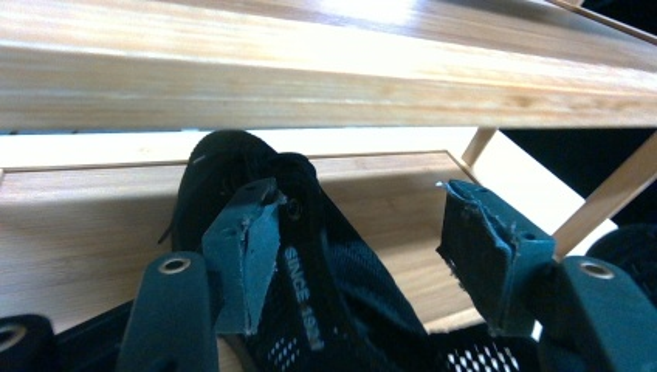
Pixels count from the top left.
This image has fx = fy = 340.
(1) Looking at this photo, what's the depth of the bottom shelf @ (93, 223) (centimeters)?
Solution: 23.1 centimeters
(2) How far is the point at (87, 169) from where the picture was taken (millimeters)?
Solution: 264 millimeters
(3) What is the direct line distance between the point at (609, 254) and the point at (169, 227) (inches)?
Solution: 13.4 inches
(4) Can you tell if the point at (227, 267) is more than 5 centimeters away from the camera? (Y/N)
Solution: Y
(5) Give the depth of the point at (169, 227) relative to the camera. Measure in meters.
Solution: 0.245 meters
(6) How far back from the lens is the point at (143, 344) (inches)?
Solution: 1.9 inches
